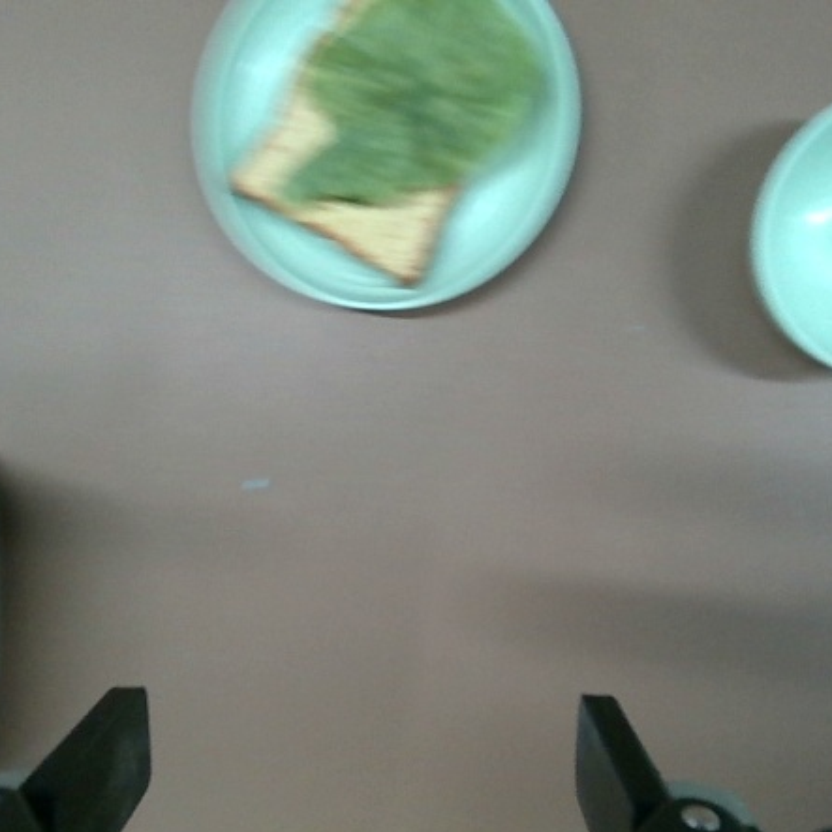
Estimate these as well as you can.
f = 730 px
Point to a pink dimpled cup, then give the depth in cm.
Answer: This photo doesn't show any pink dimpled cup.
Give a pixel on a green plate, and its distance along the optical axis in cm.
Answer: column 235, row 169, 40 cm
